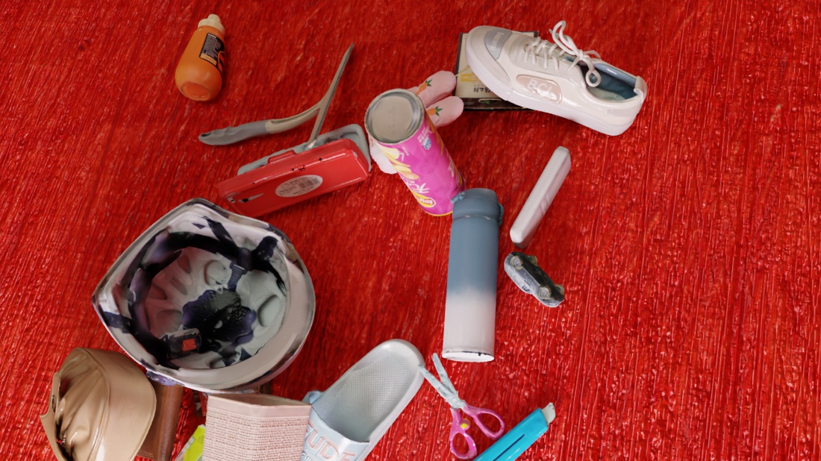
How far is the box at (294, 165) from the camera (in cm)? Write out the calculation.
Opposite edges: (219, 195), (368, 145)
True span across the view ≈ 21.9 cm
Apparent span = √((368 − 219)² + (195 − 145)²) = 157 px
Focal length ≈ 680 px
Depth = focal length × true span ÷ apparent span = 680 × 21.9 ÷ 157 = 94.9 cm
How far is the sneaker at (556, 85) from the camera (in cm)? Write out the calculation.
Opposite edges: (464, 40), (645, 98)
True span across the view ≈ 24.0 cm
Apparent span = √((645 − 464)² + (98 − 40)²) = 190 px
Depth = focal length × true span ÷ apparent span = 680 × 24.0 ÷ 190 = 85.9 cm
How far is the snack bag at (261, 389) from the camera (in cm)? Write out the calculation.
Opposite edges: (193, 403), (272, 393)
True span across the view ≈ 10.5 cm
Apparent span = √((272 − 193)² + (403 − 393)²) = 80 px
Depth = focal length × true span ÷ apparent span = 680 × 10.5 ÷ 80 = 89.2 cm
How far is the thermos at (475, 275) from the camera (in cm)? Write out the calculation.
Opposite edges: (479, 188), (467, 361)
True span across the view ≈ 21.8 cm
Apparent span = √((479 − 467)² + (361 − 188)²) = 173 px
Depth = focal length × true span ÷ apparent span = 680 × 21.8 ÷ 173 = 85.7 cm
